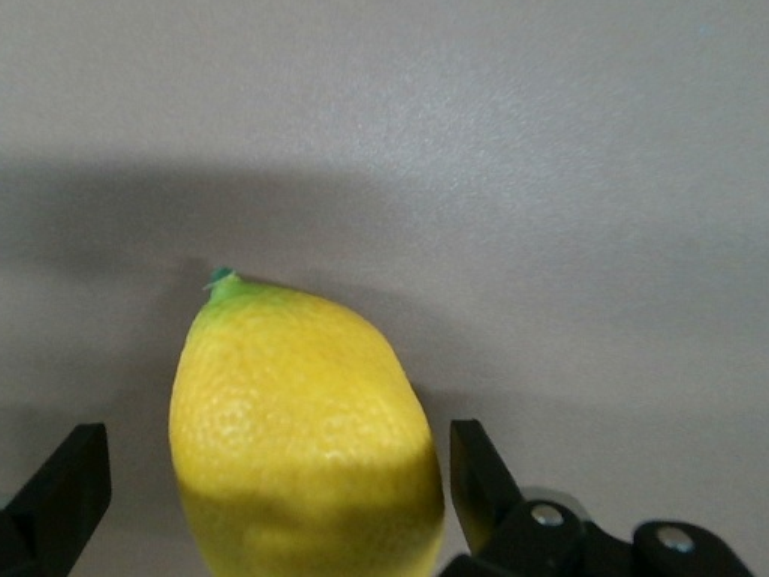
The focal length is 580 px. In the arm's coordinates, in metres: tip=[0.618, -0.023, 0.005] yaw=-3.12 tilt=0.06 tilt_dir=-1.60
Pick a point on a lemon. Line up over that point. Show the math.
Lemon: at (307, 465)
Where the gripper would land: (280, 430)
Gap right in the image: about 0.008 m
Gap up in the image: about 0.011 m, after correcting for the viewing angle (in raw pixels, the point is below the landing spot)
Image right, in the arm's axes = (cos(yaw), sin(yaw)) = (cos(-3.12), sin(-3.12)) = (-1.000, -0.022)
Image up, in the arm's axes = (-sin(yaw), cos(yaw)) = (0.022, -1.000)
Move = gap right * image right + gap up * image up = 0.008 * (-1.000, -0.022) + 0.011 * (0.022, -1.000) = (-0.008, -0.011) m
Target = tip + move = (0.618, -0.023) + (-0.008, -0.011) = (0.610, -0.034) m
Distance to move = sqrt((-0.008)^2 + (-0.011)^2) = 0.014 m
Lined up before moving (within 0.02 m)? 0.014 < 0.02, so yes
